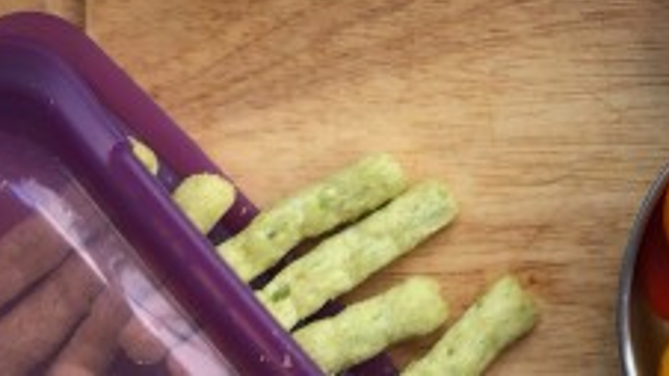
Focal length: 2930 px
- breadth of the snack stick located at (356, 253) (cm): 1
